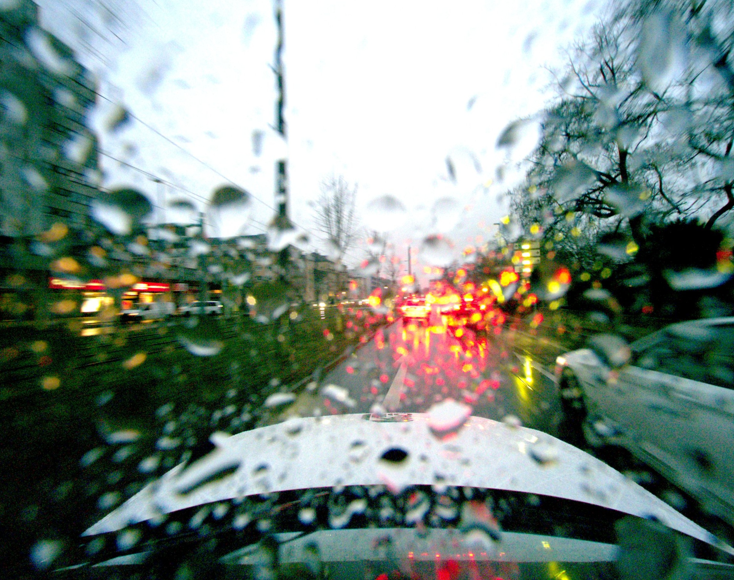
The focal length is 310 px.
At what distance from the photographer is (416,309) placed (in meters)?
18.8

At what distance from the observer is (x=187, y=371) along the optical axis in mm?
6630

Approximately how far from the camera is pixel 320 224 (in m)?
12.6

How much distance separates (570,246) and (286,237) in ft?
68.0

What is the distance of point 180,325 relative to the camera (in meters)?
20.7

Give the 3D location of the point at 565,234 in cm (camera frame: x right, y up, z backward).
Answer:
(1359, 377, -2066)

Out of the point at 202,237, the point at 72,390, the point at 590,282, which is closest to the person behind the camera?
the point at 72,390

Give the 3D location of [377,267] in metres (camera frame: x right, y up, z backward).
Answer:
(0.87, 1.65, -23.01)

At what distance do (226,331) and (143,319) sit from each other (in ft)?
74.2

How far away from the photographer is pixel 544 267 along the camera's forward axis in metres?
21.8

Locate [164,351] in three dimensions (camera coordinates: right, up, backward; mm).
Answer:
(-5671, -1721, -9092)

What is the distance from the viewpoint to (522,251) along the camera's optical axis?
22.4 metres

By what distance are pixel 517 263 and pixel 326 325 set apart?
14989 mm

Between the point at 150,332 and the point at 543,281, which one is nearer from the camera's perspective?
the point at 150,332

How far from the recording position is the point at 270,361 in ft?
23.5

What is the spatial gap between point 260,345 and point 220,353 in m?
1.49

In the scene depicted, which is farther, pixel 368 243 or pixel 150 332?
pixel 368 243

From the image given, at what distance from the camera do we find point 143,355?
851 cm

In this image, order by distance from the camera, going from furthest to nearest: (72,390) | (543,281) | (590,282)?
1. (543,281)
2. (590,282)
3. (72,390)

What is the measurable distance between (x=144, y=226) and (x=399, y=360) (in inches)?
929

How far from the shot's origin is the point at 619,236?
22.6 m

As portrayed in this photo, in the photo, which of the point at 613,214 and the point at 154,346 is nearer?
the point at 154,346

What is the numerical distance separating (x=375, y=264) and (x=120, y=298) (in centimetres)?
3302
